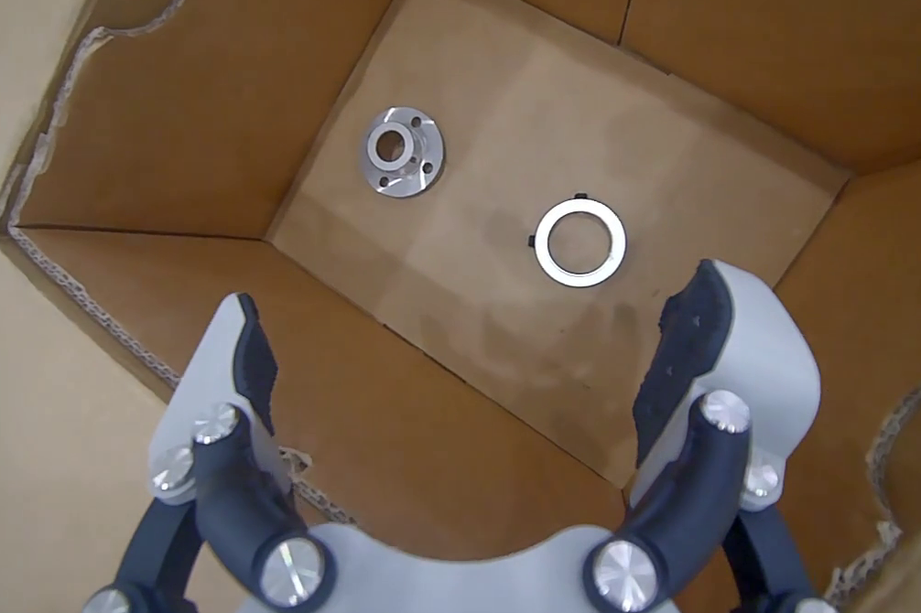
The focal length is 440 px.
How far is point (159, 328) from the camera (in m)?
0.162
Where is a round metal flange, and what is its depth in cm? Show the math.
Location: (400, 160)
Endpoints: (395, 197), (410, 107)
Span in the image = sqrt((410 - 395)^2 + (197 - 107)^2) = 91 px
Physical span ≈ 5.7 cm
Depth = focal length * physical span / span in the image = 440 * 5.7 / 91 = 27.6 cm
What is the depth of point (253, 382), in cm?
9.1
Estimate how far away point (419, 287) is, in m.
0.281
